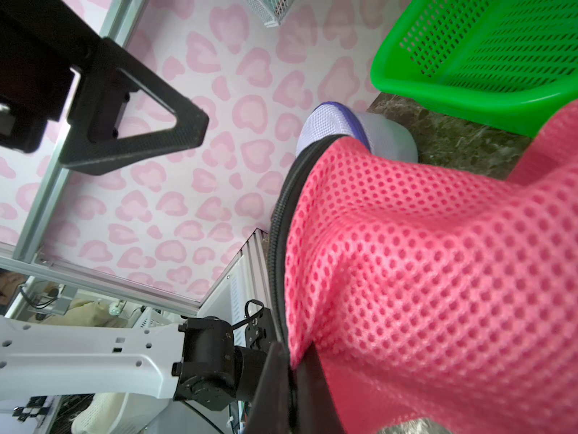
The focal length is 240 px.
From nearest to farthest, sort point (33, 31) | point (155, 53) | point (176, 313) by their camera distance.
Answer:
point (33, 31), point (155, 53), point (176, 313)

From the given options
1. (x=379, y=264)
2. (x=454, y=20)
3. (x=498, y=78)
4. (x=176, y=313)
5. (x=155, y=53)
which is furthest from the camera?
(x=176, y=313)

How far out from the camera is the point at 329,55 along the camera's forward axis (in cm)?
46.1

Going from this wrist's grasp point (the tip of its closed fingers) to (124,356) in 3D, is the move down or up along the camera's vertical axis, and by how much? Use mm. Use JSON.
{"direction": "down", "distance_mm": 85}

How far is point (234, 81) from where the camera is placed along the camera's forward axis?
44.8 cm

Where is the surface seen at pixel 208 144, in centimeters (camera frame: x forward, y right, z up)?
(49.5, -16.5, 13.7)

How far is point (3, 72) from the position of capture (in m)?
0.100

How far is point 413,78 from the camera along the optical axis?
13.94 inches

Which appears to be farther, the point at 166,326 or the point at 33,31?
the point at 166,326

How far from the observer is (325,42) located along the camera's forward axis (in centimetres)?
44.9

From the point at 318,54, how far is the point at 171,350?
501mm

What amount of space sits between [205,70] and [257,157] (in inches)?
6.97

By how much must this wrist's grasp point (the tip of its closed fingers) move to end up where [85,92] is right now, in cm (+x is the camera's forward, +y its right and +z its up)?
(2.3, -10.0, 10.8)

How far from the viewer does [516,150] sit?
0.820ft

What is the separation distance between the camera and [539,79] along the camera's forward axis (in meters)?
0.259

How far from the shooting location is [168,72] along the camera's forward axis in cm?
41.8

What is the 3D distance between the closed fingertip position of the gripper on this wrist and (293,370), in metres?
0.018

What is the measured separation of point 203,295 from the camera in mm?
702

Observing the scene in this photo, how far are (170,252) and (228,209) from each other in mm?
183

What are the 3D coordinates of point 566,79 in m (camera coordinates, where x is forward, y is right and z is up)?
(0.159, 0.180, 0.083)

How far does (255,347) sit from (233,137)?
1.220ft

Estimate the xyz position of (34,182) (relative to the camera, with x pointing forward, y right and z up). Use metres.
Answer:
(0.450, -0.479, 0.060)

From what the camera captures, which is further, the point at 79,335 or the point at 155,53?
the point at 155,53

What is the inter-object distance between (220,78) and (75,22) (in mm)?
358

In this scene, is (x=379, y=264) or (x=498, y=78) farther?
(x=498, y=78)

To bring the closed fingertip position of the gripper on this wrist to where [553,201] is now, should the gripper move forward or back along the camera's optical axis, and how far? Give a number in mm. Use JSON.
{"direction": "back", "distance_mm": 35}

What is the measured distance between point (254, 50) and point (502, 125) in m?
0.382
